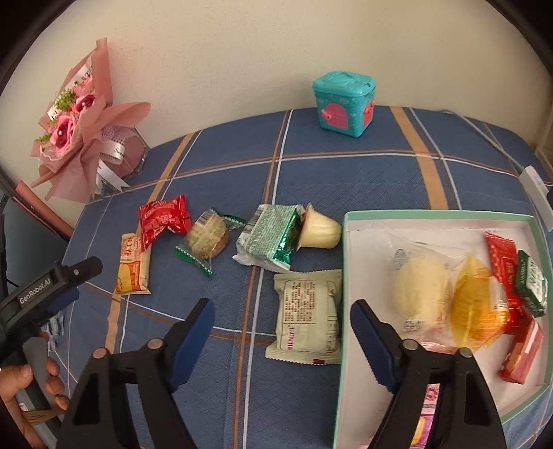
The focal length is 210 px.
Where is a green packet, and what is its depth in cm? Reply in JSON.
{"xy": [268, 240], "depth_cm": 19.2}
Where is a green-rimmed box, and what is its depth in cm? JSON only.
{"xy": [363, 401], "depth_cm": 13.5}
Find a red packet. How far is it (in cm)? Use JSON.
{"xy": [158, 216], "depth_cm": 23.9}
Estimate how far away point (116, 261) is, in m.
0.28
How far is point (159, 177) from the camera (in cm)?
35.5
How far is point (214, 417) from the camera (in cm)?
15.4
